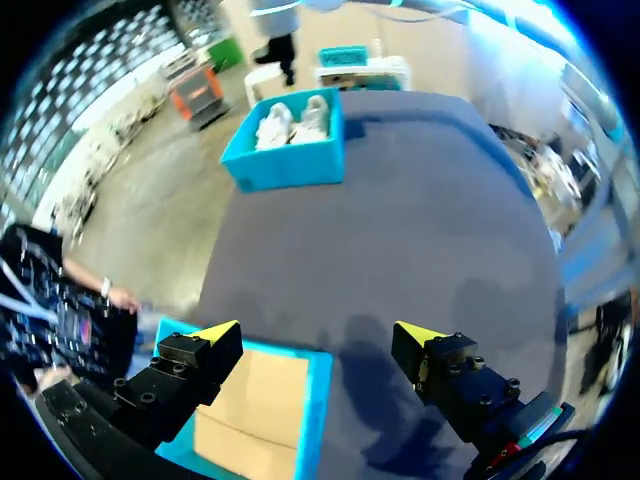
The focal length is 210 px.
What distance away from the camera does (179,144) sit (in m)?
2.901

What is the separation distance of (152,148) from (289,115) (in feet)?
16.479

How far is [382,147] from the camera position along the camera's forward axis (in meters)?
0.580

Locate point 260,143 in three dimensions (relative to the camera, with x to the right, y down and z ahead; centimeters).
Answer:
(-17.3, -30.6, 56.8)

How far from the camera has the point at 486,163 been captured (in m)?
0.481

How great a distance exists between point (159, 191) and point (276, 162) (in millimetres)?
2811

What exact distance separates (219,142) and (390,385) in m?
3.091

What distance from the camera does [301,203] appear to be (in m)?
0.532

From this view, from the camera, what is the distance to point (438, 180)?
1.589 ft

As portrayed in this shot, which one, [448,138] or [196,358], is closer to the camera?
[196,358]

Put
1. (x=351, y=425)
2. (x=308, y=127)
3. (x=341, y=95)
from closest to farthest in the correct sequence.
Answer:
(x=351, y=425) < (x=308, y=127) < (x=341, y=95)

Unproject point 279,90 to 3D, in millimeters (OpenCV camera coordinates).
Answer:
(-511, -2044, 2217)

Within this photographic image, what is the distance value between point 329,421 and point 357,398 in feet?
0.233

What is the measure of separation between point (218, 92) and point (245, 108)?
2.071 ft

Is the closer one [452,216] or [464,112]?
[452,216]

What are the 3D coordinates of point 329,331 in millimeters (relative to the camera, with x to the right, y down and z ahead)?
(21, 162, 375)

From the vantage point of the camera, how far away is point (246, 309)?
426 millimetres

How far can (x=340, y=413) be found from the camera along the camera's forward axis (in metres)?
0.293

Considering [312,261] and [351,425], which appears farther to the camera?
[312,261]

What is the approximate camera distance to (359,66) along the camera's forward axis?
3.954 feet

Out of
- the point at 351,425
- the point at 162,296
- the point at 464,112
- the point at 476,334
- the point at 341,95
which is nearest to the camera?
the point at 351,425

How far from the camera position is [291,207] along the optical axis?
0.533 metres

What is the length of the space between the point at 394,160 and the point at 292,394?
0.627 m
